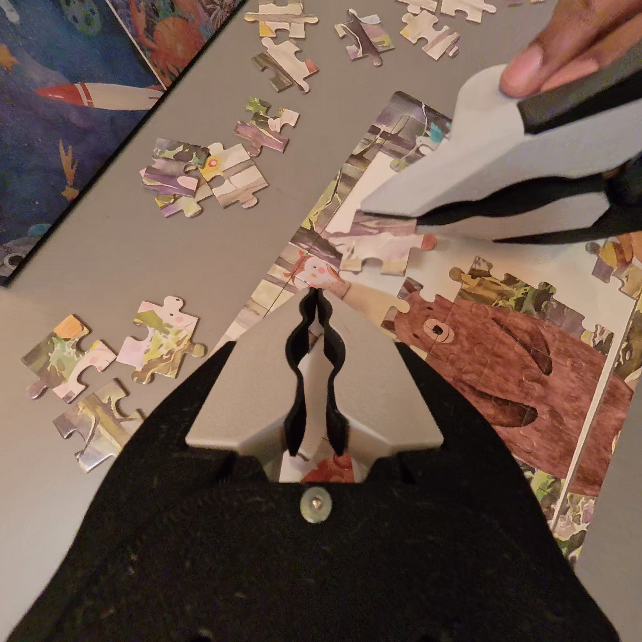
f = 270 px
How much distance separates the camera from the grey table at pixel column 121, row 250? Tell me briefly.

Somewhere near 15.2 centimeters.

Range to the spot at pixel column 7, row 334? Tell me briefly.

Looks like 14.0 centimeters.

please estimate depth for the spot at pixel column 69, row 349
Tell me briefly.

14.0 centimeters.

Looking at this photo, what's the depth of the white tray at pixel column 448, row 255? Tell me briefly.

Roughly 16.6 centimeters.

Depth of the spot at pixel column 413, row 341 from the viewer? Tell me briefly.

Close to 15.4 centimeters.

